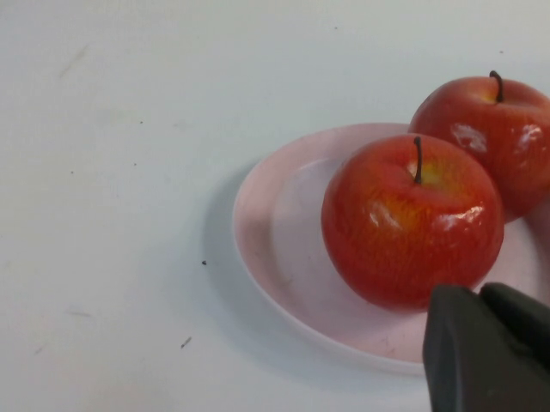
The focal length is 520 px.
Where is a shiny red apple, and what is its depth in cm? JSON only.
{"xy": [413, 214], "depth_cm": 20.0}
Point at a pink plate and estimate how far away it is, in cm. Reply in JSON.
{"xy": [279, 197], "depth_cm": 31.1}
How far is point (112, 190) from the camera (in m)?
0.328
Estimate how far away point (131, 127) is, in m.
0.381
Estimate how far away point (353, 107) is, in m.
0.395
